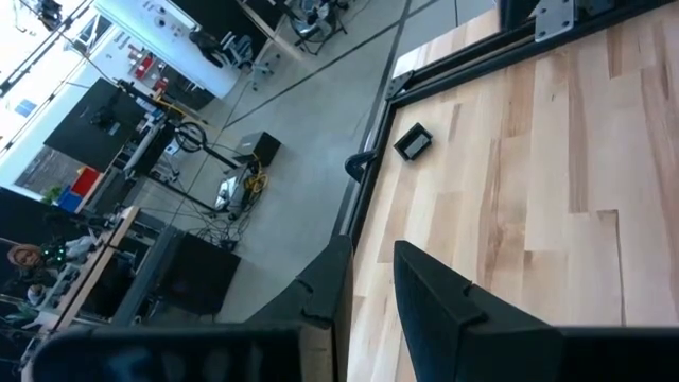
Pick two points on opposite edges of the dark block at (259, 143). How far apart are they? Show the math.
Actual size ≈ 29.7 cm
Edges: (251, 160), (265, 133)
Size in the image = √((265 − 251)² + (160 − 133)²) = 30 px
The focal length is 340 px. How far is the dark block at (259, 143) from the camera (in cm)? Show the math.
Distance from the camera = focal length × actual size / size in the image = 340 × 29.7 / 30 = 336.6 cm
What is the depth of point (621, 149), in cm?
36.9
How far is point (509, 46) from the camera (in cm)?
55.5
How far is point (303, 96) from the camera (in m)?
3.603
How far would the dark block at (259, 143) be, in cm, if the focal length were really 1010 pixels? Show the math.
Distance from the camera = focal length × actual size / size in the image = 1010 × 29.7 / 30 = 999.9 cm
